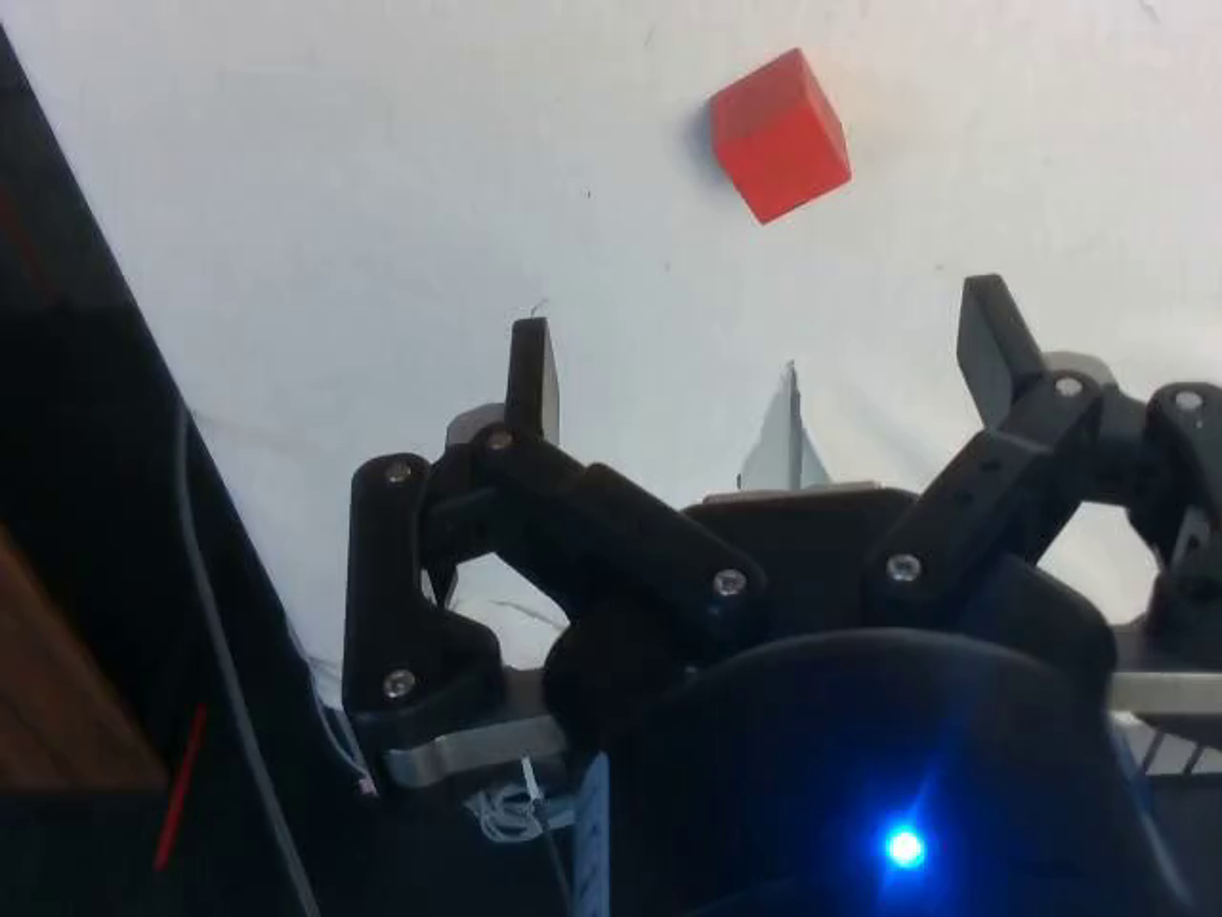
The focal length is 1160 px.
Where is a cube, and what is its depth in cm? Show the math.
Position in the image: (781, 134)
Endpoints: (743, 77), (810, 201)
Apparent span = √((810 − 743)² + (201 − 77)²) = 141 px
True span ≈ 6.6 cm
Depth = focal length × true span ÷ apparent span = 1160 × 6.6 ÷ 141 = 54.3 cm
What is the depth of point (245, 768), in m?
1.173
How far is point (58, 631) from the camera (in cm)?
99.4
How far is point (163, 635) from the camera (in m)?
1.275
